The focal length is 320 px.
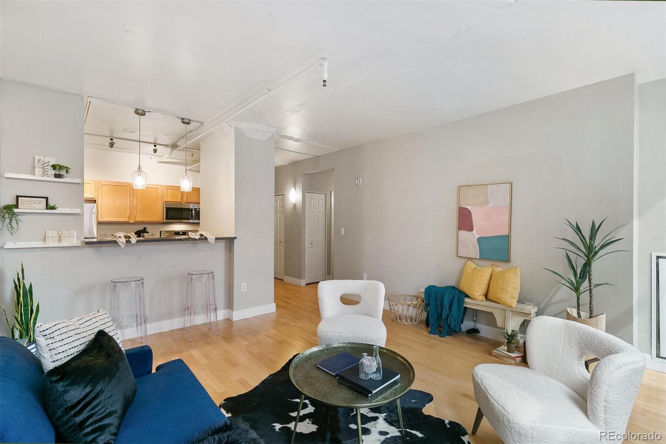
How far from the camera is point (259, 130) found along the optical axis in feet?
15.1

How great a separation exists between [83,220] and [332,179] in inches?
183

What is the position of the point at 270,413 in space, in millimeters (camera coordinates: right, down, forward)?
(-443, 1356, 2256)

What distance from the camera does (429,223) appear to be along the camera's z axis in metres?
4.48

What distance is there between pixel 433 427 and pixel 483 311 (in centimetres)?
216

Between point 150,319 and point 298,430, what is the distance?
280 cm

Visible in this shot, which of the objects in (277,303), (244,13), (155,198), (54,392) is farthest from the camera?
(155,198)

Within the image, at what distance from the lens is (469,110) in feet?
12.6

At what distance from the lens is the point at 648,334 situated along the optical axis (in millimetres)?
2951

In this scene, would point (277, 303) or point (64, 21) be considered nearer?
point (64, 21)

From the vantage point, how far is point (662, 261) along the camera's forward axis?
2922 mm

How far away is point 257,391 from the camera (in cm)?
254

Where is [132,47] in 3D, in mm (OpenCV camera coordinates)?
(-1572, -1364, 2496)

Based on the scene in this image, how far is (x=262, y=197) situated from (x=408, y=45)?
3.00m

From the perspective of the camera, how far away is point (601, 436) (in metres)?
1.52

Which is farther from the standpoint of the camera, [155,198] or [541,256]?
[155,198]

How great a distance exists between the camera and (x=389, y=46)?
2496mm

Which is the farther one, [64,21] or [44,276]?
[44,276]

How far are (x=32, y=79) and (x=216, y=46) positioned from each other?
203 cm

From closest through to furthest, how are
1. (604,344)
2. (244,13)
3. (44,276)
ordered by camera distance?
(604,344) < (244,13) < (44,276)

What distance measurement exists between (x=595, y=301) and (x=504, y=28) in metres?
2.65

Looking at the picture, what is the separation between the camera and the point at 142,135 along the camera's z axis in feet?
16.7

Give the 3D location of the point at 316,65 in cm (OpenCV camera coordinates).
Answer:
(-14, -133, 271)
